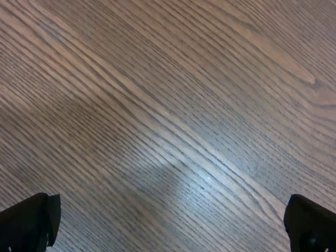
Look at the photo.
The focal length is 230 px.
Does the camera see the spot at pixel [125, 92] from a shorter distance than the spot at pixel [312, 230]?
No
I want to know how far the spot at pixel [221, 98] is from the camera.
8.0 inches
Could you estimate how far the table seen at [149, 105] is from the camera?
7.5 inches
